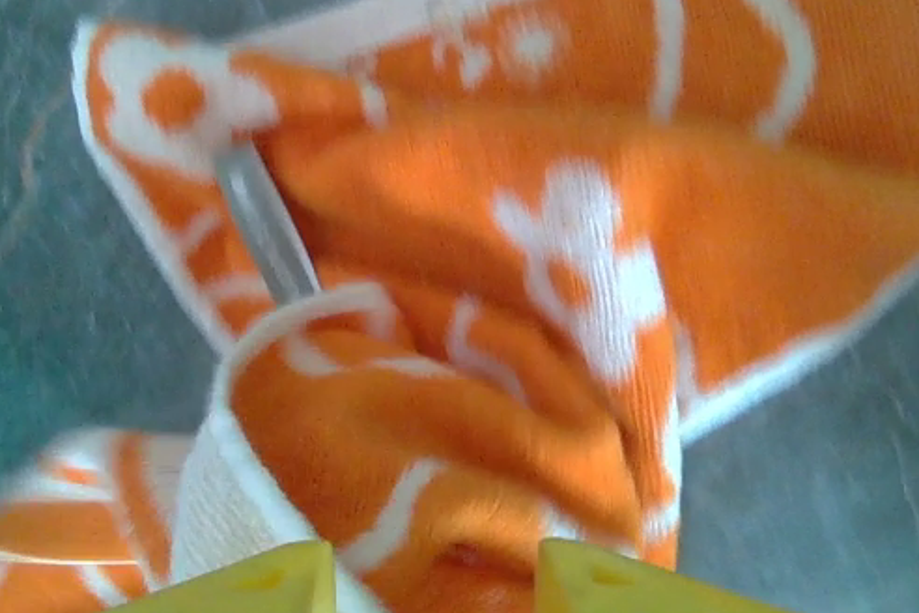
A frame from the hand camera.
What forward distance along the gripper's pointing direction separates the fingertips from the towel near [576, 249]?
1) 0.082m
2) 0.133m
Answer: 1
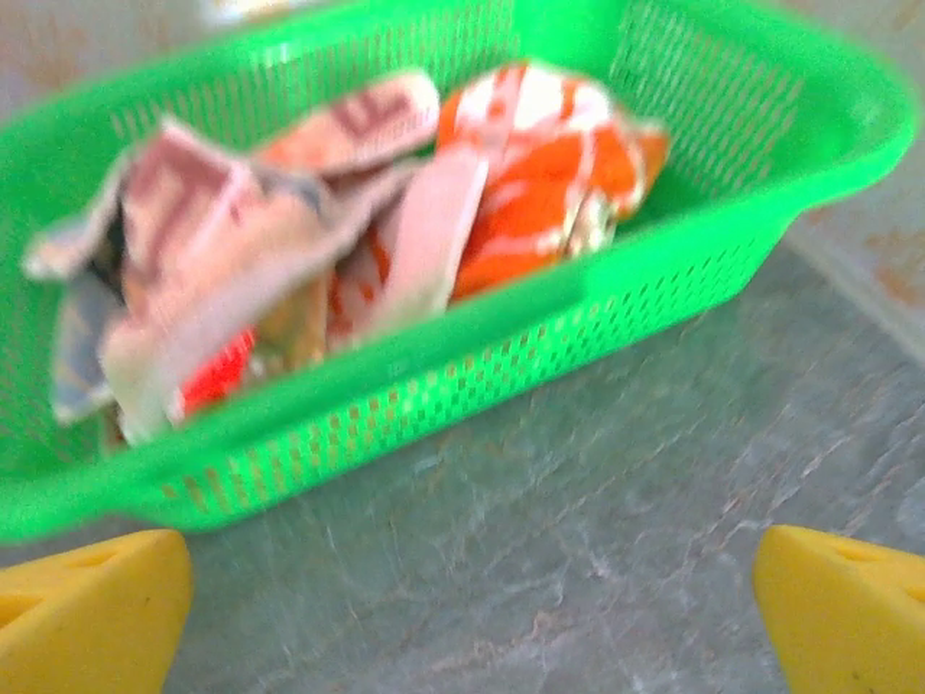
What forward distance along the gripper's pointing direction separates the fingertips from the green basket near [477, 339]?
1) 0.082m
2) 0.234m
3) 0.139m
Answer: 1
